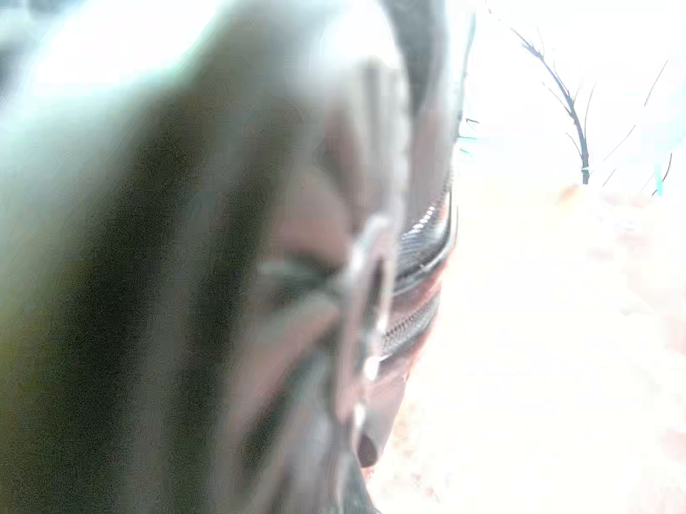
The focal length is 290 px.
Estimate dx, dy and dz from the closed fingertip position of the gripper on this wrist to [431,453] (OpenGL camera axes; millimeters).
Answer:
(59, -62, -84)

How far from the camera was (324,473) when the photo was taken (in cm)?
6.8

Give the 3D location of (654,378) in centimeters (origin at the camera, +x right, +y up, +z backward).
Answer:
(22.3, -8.1, -22.1)

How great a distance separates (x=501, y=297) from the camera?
28.7cm

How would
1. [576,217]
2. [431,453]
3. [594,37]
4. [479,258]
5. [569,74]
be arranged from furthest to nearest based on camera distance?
1. [569,74]
2. [594,37]
3. [576,217]
4. [479,258]
5. [431,453]

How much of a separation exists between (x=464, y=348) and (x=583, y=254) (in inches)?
8.43

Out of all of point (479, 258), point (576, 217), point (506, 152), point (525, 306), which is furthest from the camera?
point (506, 152)

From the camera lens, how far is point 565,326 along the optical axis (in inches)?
10.21

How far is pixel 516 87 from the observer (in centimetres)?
52.3

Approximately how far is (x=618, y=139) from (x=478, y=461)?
55.8 cm

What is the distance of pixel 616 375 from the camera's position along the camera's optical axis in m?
0.222

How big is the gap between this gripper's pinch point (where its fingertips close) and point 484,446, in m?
0.140

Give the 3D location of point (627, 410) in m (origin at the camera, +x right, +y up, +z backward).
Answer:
(0.186, -0.094, -0.202)

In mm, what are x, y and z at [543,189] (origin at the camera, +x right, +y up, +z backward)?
(323, 103, -489)

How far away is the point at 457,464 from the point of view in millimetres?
174

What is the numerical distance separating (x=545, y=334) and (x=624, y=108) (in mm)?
438

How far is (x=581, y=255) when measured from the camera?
0.341 m

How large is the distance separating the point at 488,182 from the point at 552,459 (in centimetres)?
42.9

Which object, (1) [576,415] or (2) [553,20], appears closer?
(1) [576,415]

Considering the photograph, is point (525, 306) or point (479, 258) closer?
point (525, 306)

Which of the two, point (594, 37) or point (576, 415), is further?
point (594, 37)

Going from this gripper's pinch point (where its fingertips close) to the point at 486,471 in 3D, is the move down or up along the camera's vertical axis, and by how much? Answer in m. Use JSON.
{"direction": "down", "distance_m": 0.066}

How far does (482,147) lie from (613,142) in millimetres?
191

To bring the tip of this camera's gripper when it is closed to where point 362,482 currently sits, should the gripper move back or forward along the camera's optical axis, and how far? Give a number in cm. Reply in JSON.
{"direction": "back", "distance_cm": 2.6}

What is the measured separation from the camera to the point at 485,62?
52.8cm

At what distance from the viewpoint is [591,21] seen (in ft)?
1.457

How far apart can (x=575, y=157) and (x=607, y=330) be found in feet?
1.296
